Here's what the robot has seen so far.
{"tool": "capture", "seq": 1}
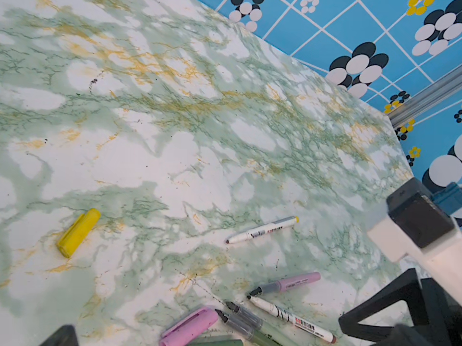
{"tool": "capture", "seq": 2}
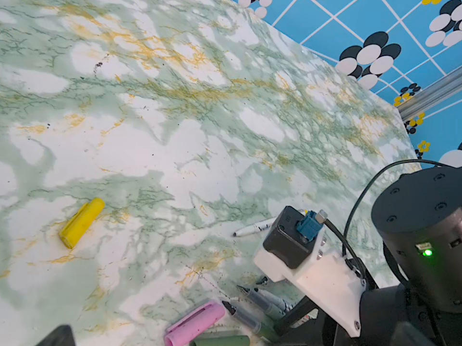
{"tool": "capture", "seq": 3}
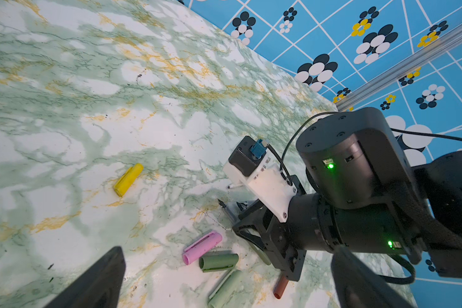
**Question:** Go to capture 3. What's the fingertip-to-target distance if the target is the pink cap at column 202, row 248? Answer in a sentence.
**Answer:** From the fingertips, the distance to the pink cap at column 202, row 248 comes to 7.4 inches.

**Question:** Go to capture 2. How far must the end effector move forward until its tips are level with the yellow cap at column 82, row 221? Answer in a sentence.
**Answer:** In the gripper's forward direction, the gap from the tips to the yellow cap at column 82, row 221 measures 5.4 inches.

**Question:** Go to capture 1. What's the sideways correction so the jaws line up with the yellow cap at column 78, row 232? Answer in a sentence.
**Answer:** In the left-right direction, the yellow cap at column 78, row 232 is displaced from the claw by 4.7 inches left.

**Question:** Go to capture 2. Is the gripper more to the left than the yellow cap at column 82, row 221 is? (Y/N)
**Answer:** N

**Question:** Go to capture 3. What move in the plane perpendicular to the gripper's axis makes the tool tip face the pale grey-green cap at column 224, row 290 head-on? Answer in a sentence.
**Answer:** The end effector points straight at the pale grey-green cap at column 224, row 290 after shifting 0.0 inches right and 7.4 inches down.

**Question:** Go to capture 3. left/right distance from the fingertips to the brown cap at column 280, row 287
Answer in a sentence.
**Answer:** The TCP must translate sideways to align with the brown cap at column 280, row 287, by 3.3 inches right.

